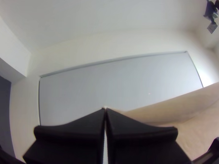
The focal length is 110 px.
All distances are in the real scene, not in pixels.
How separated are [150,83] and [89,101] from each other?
23.05 inches

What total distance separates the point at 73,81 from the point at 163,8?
1.298 metres

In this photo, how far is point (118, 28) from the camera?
1119mm

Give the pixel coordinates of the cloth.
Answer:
(203, 112)

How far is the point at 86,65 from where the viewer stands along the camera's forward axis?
102.0cm

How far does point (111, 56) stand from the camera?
105.0 centimetres

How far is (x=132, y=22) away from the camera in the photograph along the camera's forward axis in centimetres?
106.4

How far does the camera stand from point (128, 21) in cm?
104.6

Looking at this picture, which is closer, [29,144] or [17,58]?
[29,144]

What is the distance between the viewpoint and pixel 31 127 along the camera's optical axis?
79.4 centimetres

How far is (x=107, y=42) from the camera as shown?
1120 millimetres

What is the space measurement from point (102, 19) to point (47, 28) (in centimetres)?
61.8

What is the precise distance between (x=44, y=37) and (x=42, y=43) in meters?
0.102

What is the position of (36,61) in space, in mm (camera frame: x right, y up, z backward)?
(-916, 263, -1084)

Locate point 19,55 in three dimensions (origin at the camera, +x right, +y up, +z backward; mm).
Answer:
(-1119, 345, -928)

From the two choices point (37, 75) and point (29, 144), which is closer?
point (29, 144)

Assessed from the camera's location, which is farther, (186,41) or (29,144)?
(186,41)

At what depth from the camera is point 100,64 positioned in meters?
1.026
